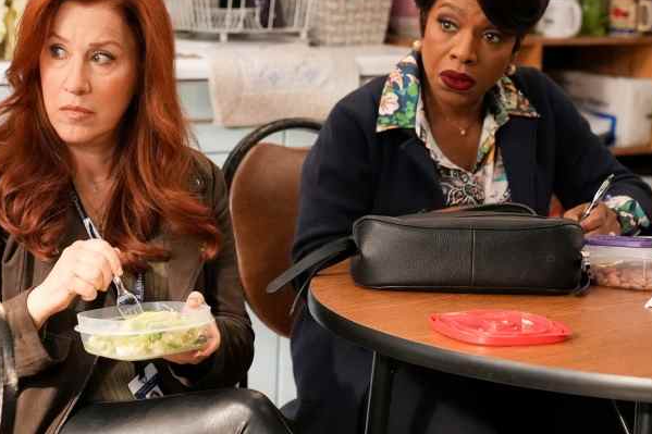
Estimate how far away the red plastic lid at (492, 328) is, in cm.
246.4
